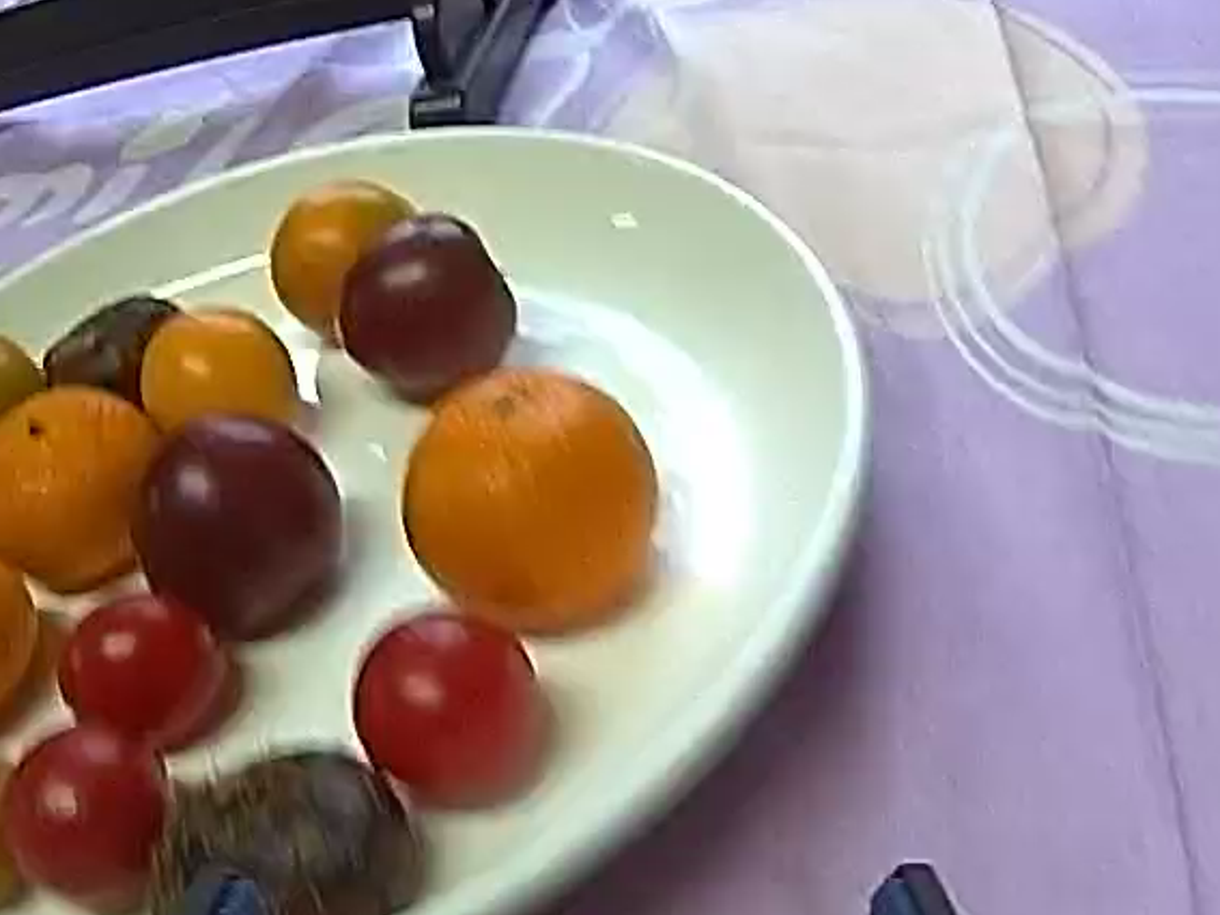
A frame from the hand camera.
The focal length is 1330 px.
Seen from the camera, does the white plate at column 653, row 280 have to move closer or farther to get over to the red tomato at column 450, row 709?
Closer

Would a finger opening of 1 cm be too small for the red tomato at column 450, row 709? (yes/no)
Yes

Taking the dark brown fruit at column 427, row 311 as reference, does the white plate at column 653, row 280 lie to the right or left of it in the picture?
Right

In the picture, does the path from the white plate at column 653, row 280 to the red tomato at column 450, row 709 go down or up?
Down

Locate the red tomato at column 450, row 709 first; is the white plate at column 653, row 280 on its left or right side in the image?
Right

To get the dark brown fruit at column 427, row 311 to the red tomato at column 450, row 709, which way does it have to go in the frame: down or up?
Down

